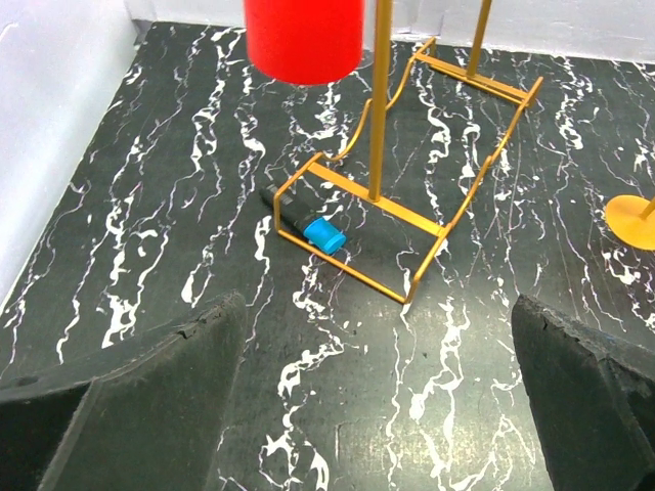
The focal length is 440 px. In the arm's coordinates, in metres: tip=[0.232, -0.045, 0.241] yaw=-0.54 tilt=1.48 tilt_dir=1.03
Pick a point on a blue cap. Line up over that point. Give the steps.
Blue cap: pixel (321, 234)
Going straight down, the gripper lands at: (355, 443)
Offset right in the image ≈ -0.040 m
Offset up in the image ≈ 0.181 m
Image right, in the arm's axes = (cos(yaw), sin(yaw)) = (cos(-0.54), sin(-0.54)) = (0.858, -0.514)
Image up, in the arm's axes = (-sin(yaw), cos(yaw)) = (0.514, 0.858)
Move = offset right × image right + offset up × image up = -0.040 × (0.858, -0.514) + 0.181 × (0.514, 0.858) = (0.059, 0.176) m
New position = tip + move = (0.232, -0.045) + (0.059, 0.176) = (0.291, 0.131) m
Length of the move = √(0.059² + 0.176²) = 0.186 m
Lined up before the move (within 0.02 m)? 0.186 ≥ 0.02, so no
